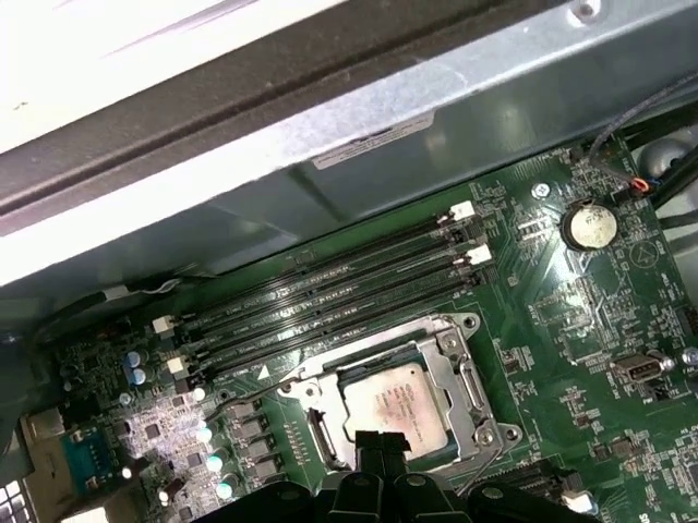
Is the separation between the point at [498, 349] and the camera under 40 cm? yes
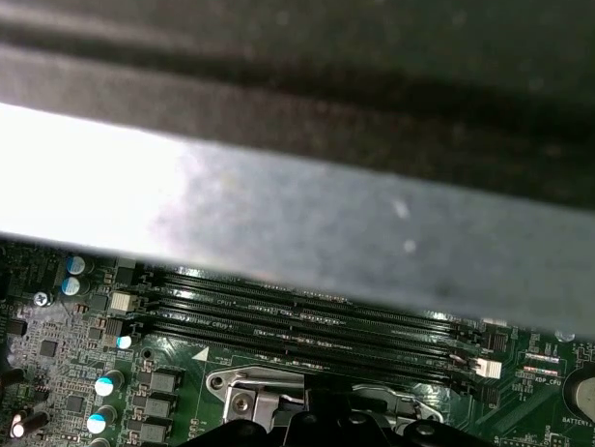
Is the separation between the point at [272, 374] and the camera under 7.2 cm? no
